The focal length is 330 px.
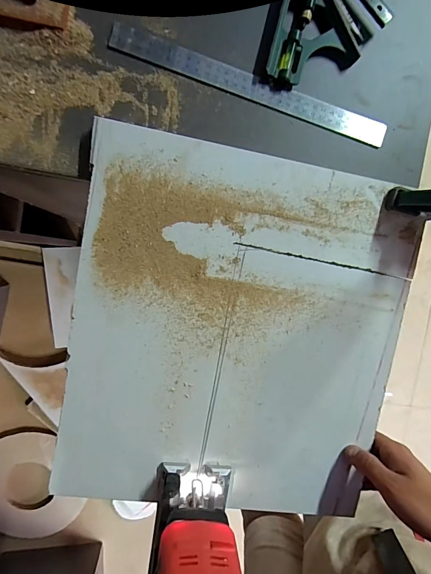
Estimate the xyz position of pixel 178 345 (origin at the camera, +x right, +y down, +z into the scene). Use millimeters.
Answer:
(-39, 63, 358)

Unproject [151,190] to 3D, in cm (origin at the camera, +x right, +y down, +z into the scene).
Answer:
(-6.5, -9.6, 33.5)

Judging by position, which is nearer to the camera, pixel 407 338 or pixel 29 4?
pixel 29 4

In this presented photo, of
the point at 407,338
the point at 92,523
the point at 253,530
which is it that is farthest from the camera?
the point at 407,338

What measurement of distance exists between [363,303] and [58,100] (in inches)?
15.17

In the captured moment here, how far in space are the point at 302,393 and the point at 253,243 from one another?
180 mm

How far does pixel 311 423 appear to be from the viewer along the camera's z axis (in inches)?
15.33

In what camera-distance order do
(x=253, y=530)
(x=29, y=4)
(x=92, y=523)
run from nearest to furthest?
(x=29, y=4), (x=253, y=530), (x=92, y=523)

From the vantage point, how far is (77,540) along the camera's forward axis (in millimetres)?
1137

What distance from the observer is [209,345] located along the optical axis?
0.362 m

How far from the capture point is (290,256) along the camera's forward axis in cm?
36.1

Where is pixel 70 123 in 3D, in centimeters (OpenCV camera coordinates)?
(-14.6, -16.5, 33.8)

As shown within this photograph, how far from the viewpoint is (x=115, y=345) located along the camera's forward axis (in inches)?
13.77

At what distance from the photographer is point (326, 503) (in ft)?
1.323

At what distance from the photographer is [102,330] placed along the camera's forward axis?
13.59 inches

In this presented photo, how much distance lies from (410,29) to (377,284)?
285mm

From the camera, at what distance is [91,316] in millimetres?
342

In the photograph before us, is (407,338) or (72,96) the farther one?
(407,338)

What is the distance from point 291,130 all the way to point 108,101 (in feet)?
0.639

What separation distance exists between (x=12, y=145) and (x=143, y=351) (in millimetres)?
244

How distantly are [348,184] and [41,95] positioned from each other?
12.85 inches

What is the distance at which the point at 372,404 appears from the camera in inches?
15.52

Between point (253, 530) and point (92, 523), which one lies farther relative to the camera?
point (92, 523)
